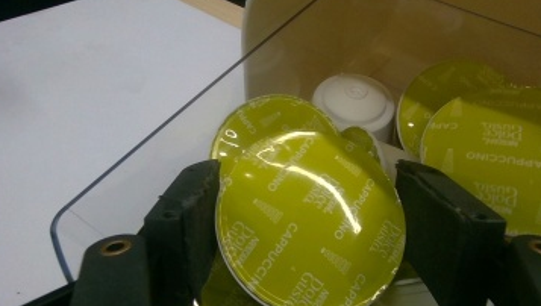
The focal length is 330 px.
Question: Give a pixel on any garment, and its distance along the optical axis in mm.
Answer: no garment in this image

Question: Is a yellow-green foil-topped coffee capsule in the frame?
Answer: yes

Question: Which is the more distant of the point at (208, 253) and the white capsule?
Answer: white capsule

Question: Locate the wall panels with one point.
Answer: not in the image

